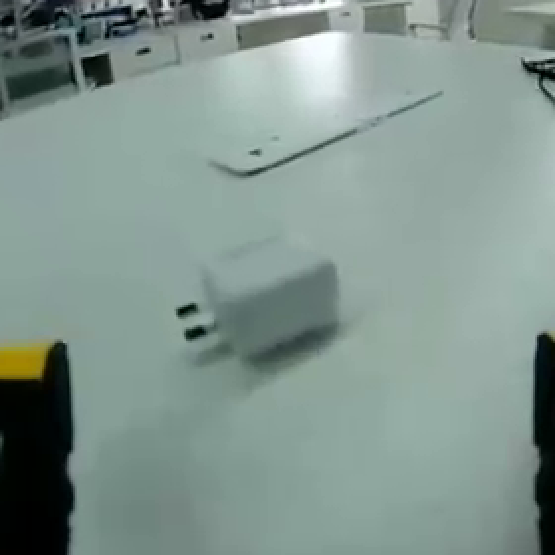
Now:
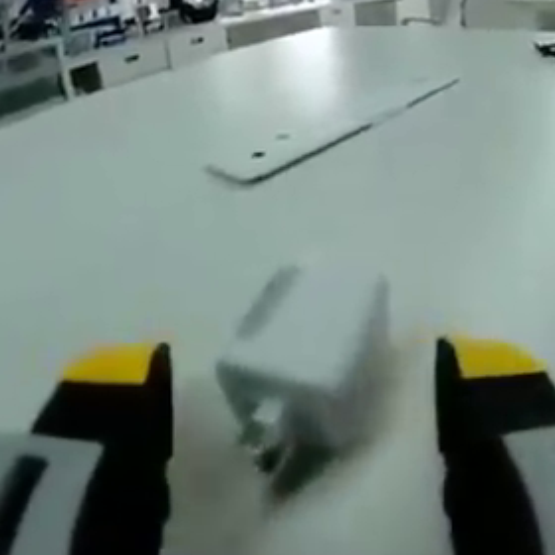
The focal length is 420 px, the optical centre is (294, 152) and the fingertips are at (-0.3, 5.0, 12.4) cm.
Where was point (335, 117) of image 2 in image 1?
[327, 121]
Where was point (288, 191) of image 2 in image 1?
[277, 183]
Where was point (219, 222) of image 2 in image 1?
[218, 206]
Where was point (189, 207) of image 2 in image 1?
[186, 197]
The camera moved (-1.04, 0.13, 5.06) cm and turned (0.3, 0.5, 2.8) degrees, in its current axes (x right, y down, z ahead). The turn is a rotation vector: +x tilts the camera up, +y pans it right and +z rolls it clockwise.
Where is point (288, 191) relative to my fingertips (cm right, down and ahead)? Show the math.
In image 1: (277, 183)
Lens distortion: small
With the camera's turn undone = (277, 183) rotated by (-0.3, -0.5, -2.8) degrees = (275, 186)
Shift in x = 275 - 288 = -13 px
Pixels from centre = 275 - 294 = -19 px
Depth = (focal length * move right - pixels from centre * move ahead) / shift = (420 * (-1.04) - (-19) * 5.06) / (-13) = (-436.8 - (-96.14)) / (-13) = -340.66 / (-13) = 26.2 cm
Right of the camera = (x - centre x) * depth / focal length = (288 - 294) * 26.2 / 420 = -0.4 cm
Down from the camera = (y - centre y) * depth / focal length = (191 - 152) * 26.2 / 420 = 2.4 cm
Offset = (right, down, depth) - fingertips = (-0.4, 2.4, 26.2) - (-0.3, 5.0, 12.4) = (-0.1, -2.6, 13.8) cm
Between the fingers? no
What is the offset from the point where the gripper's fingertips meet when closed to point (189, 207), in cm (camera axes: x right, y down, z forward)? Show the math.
In image 1: (186, 197)
Lens distortion: small
With the camera's turn undone = (186, 197) rotated by (-0.3, -0.5, -2.8) degrees = (184, 205)
Shift in x = 184 - 189 = -5 px, too small to triangulate
Estimated depth: about 25.5 cm
Right of the camera: about -6.6 cm
Down from the camera: about 3.4 cm
Offset = (right, down, depth) - fingertips = (-6.6, 3.4, 25.5) - (-0.3, 5.0, 12.4) = (-6.3, -1.6, 13.1) cm
Between the fingers? no
